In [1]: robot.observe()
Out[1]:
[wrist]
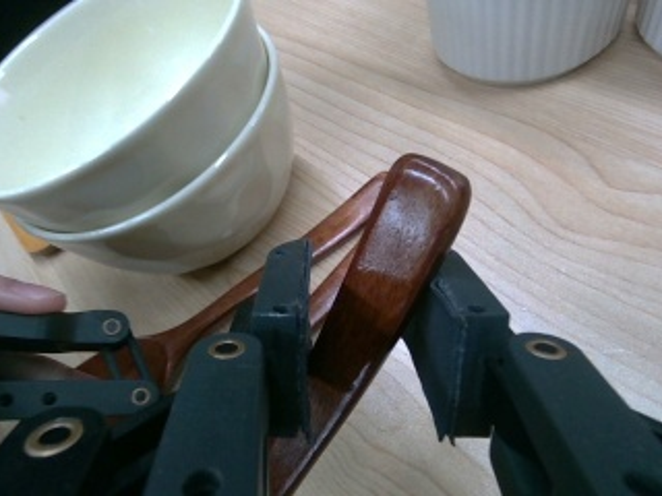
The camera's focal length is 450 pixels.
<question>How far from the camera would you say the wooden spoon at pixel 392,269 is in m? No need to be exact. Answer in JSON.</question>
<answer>{"value_m": 0.08}</answer>
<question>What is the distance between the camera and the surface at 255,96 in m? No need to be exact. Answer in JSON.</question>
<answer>{"value_m": 0.15}</answer>
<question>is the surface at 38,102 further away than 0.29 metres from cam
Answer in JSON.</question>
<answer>{"value": false}</answer>
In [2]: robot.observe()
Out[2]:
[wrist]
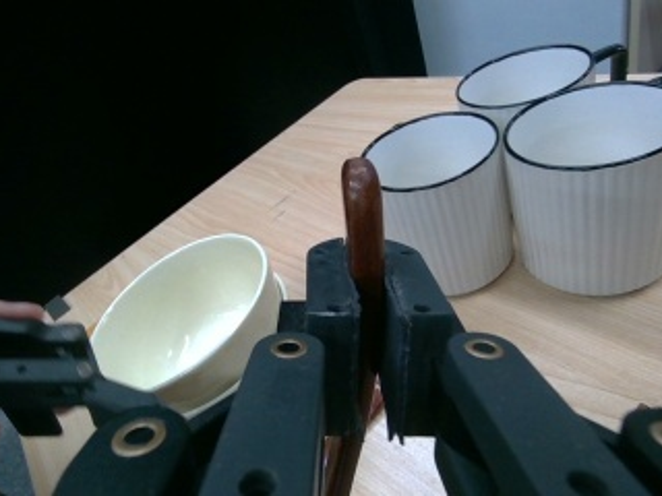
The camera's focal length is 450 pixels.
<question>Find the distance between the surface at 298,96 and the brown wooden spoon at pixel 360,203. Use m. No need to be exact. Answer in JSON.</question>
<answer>{"value_m": 1.60}</answer>
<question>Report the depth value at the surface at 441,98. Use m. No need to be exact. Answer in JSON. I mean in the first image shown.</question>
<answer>{"value_m": 0.22}</answer>
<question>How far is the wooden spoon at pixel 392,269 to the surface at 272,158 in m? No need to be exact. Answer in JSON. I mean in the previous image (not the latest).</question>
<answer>{"value_m": 0.10}</answer>
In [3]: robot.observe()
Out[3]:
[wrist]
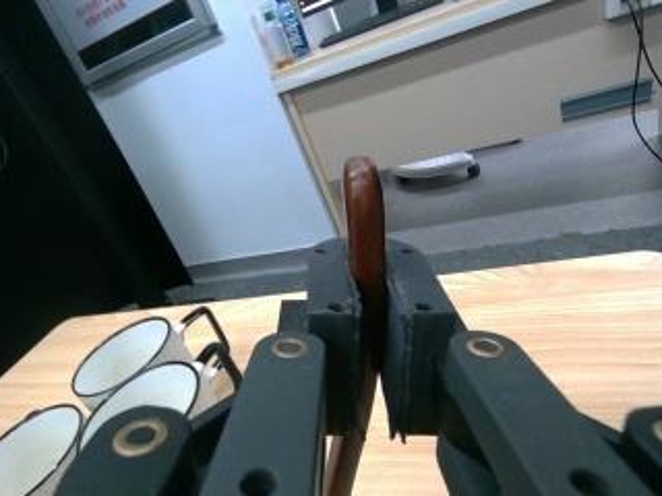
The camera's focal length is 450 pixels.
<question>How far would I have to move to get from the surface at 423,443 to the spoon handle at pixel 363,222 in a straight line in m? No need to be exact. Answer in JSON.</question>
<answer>{"value_m": 0.27}</answer>
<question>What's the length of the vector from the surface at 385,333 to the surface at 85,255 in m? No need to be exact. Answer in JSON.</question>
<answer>{"value_m": 1.79}</answer>
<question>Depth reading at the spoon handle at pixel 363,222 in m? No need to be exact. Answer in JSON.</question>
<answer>{"value_m": 0.09}</answer>
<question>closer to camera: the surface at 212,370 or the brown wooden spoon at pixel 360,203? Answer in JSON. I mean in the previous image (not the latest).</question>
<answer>{"value": "brown wooden spoon at pixel 360,203"}</answer>
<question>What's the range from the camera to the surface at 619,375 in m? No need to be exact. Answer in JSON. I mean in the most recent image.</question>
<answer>{"value_m": 0.30}</answer>
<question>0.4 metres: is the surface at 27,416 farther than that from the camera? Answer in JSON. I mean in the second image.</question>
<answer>{"value": false}</answer>
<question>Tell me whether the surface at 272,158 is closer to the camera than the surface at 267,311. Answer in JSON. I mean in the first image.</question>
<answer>{"value": false}</answer>
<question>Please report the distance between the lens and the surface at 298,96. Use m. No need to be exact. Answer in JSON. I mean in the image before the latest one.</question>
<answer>{"value_m": 1.59}</answer>
